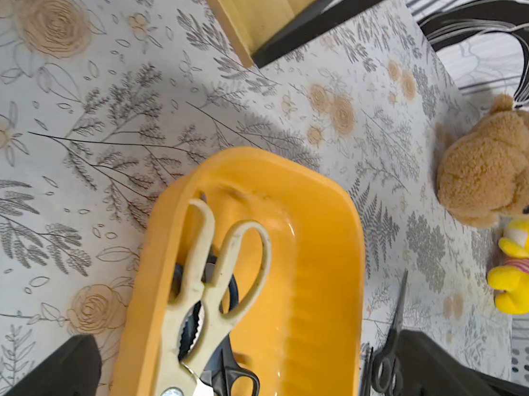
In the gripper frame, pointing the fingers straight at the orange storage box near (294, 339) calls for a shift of 4.4 cm to the right and 15.4 cm down.
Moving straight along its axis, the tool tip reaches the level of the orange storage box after 11.5 cm.
